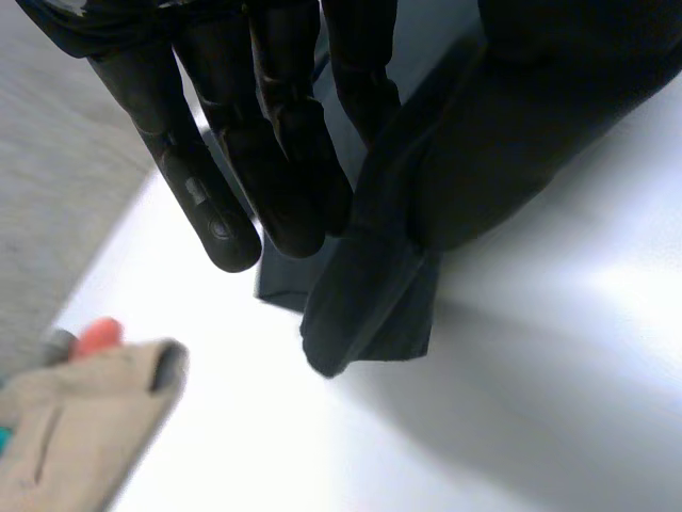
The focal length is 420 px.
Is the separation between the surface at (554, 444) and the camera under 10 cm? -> No
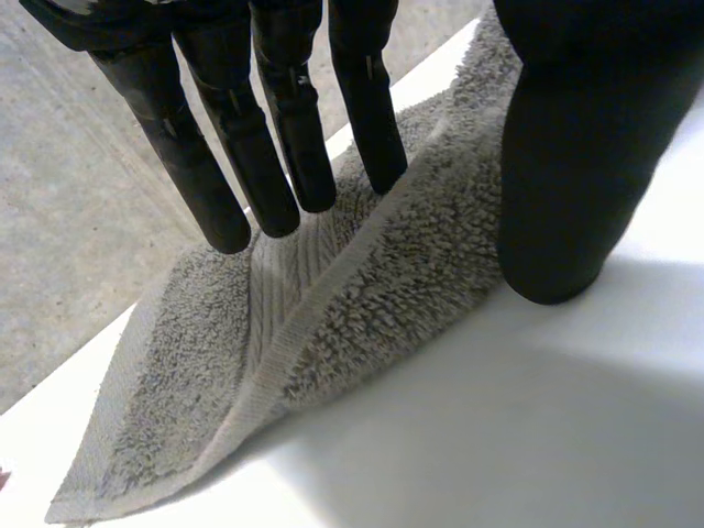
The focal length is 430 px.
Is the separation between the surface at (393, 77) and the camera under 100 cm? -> Yes
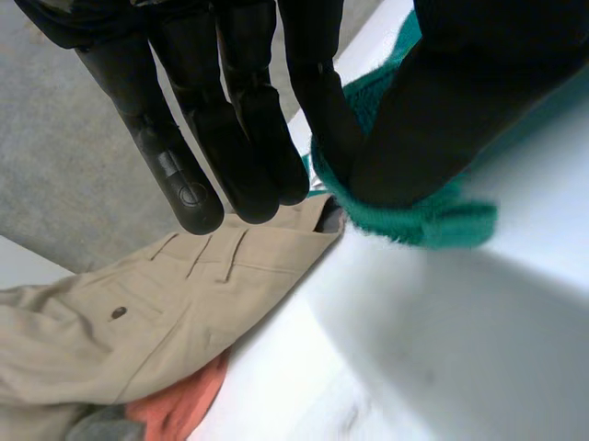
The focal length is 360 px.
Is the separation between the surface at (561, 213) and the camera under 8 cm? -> No
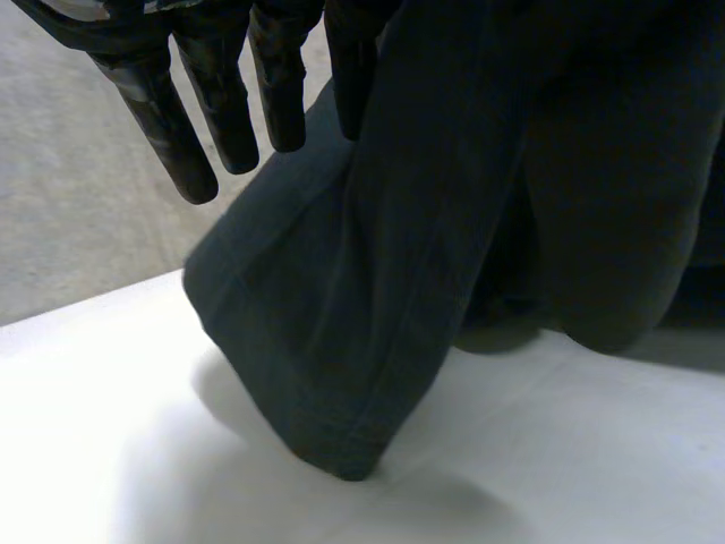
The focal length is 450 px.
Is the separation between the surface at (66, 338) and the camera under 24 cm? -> No
